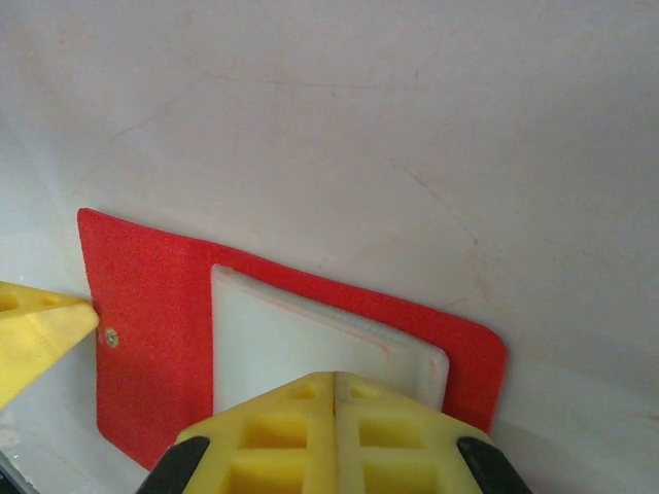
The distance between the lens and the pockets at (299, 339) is 11.0 cm.
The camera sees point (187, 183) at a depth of 12.9 cm.
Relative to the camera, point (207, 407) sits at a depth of 14.4 cm.
